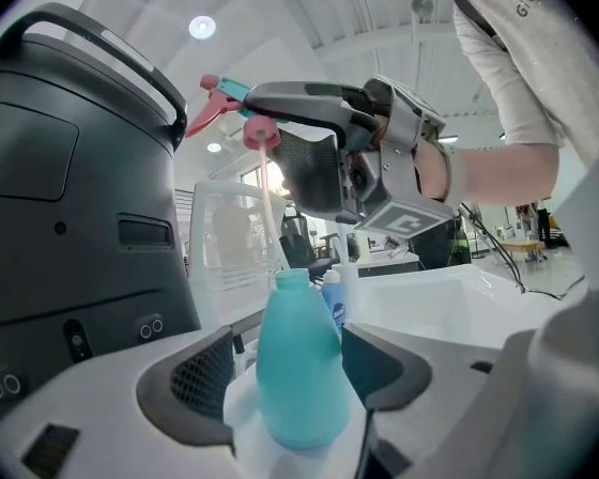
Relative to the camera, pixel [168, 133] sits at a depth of 28 cm.
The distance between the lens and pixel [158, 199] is 25 cm.
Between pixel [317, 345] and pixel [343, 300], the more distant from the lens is pixel [343, 300].
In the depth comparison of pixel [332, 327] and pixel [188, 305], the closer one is pixel [332, 327].
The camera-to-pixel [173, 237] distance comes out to 28 cm.
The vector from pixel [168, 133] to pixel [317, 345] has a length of 50 cm.
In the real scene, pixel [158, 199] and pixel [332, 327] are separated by 37 cm, point to point.
